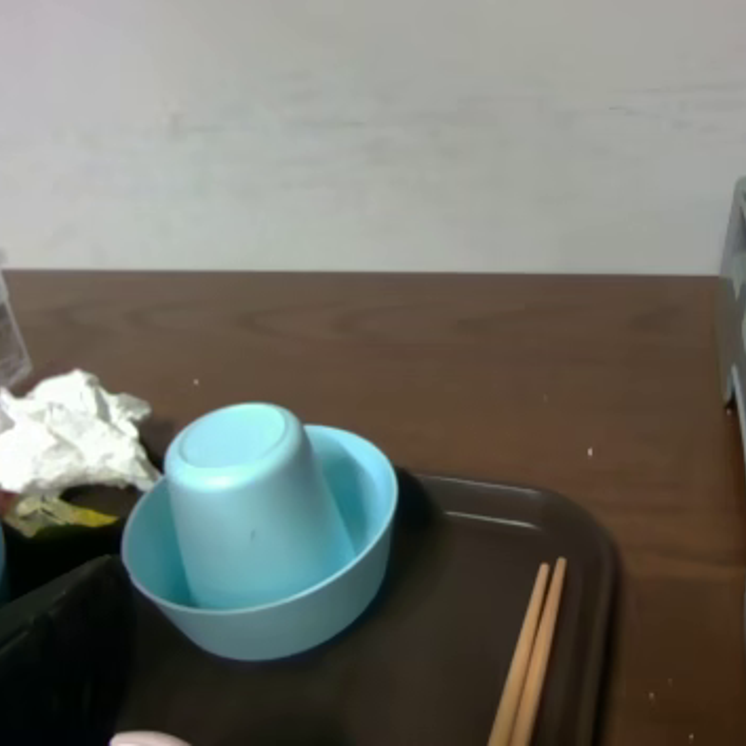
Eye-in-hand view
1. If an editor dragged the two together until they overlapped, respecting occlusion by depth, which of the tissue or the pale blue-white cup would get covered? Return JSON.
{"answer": "the tissue"}
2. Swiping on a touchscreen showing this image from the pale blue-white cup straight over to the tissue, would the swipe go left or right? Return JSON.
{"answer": "left"}
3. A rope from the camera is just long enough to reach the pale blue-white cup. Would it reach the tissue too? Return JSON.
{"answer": "no"}
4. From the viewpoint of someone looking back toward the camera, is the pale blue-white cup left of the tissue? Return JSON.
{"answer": "yes"}
